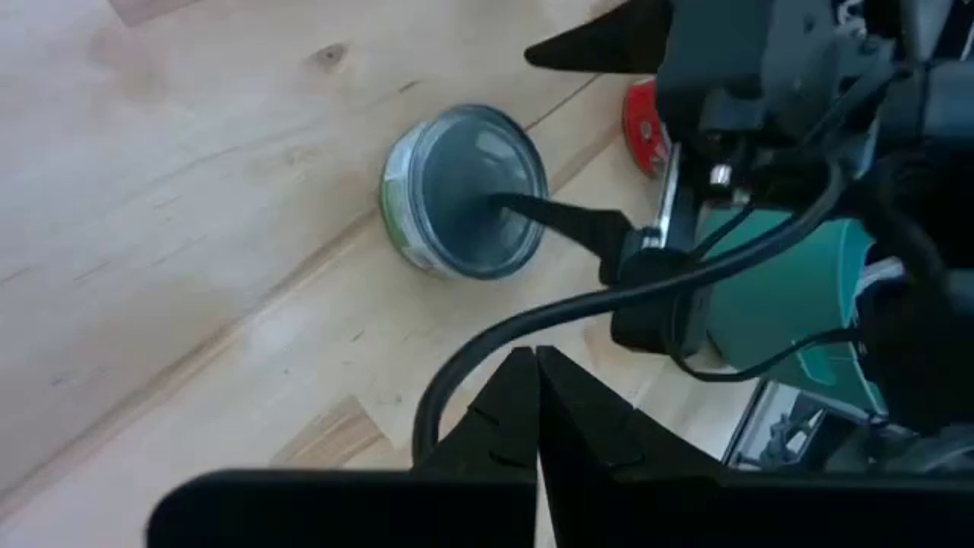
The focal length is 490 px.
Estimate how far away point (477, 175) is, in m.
0.237
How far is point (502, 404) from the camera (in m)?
0.077
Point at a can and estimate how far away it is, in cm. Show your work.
Location: (464, 157)
Edge pixels: (464, 105), (464, 276)
Apparent size = 276 - 105 = 171 px
True size ≈ 8.0 cm
Depth = focal length * true size / apparent size = 490 * 8.0 / 171 = 22.9 cm
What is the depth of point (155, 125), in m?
0.181
